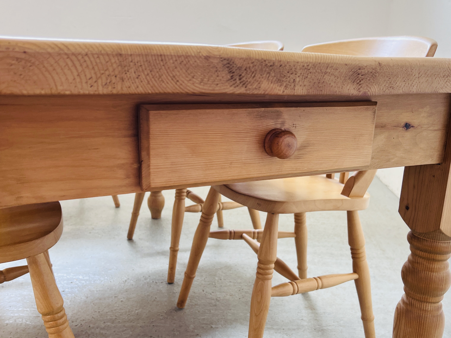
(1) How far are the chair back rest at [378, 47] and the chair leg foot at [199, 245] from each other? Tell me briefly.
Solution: I'd say 2.5 feet.
